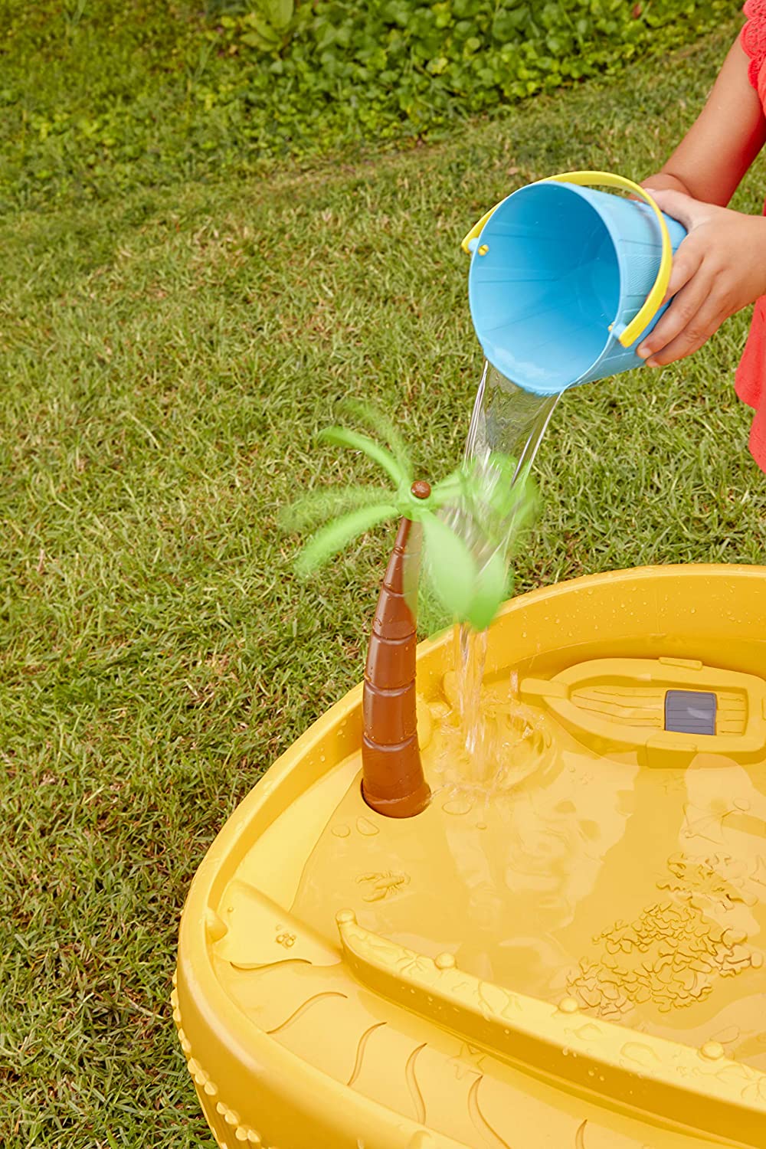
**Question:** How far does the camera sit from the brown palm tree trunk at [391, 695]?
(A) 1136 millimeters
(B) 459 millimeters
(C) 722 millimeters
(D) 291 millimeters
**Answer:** A

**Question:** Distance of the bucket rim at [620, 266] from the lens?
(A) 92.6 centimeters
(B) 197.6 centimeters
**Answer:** A

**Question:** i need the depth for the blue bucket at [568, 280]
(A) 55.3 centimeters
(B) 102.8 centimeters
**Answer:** B

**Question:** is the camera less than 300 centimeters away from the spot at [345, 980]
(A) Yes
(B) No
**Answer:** A

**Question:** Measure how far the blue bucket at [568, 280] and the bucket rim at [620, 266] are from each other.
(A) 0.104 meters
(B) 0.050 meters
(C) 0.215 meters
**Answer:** A

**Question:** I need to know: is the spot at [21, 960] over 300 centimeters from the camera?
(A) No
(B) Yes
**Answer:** A

